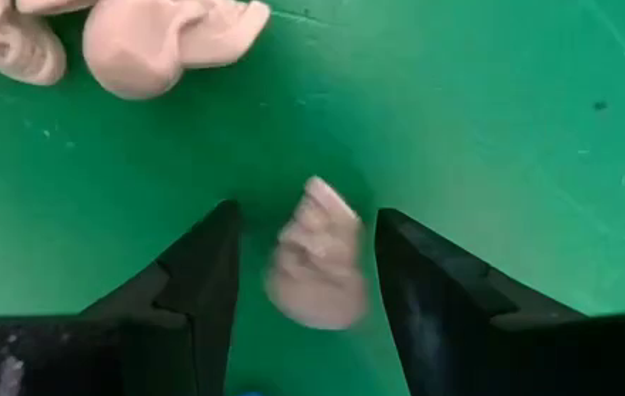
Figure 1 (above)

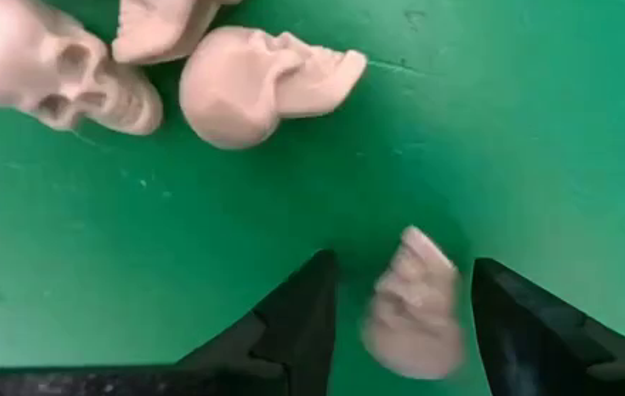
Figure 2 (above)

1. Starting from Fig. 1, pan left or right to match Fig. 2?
left
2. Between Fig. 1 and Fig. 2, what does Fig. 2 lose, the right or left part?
right
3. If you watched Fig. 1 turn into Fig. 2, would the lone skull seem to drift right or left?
right
